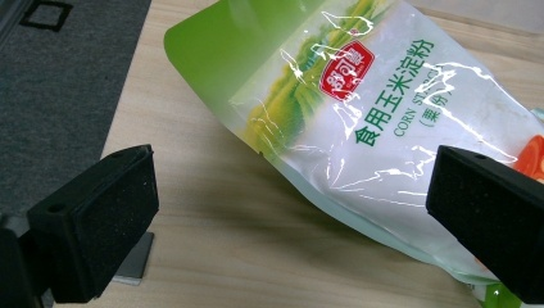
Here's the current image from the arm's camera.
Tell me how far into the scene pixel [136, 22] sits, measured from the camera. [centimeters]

I'd estimate 92.8 cm.

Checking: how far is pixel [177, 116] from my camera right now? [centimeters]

Around 16.0 cm.

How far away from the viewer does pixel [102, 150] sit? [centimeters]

I'd say 75.5 cm.

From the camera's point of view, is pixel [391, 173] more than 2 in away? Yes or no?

yes

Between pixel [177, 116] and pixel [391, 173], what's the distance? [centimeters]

roughly 11.8 cm

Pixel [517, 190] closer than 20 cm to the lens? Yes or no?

yes

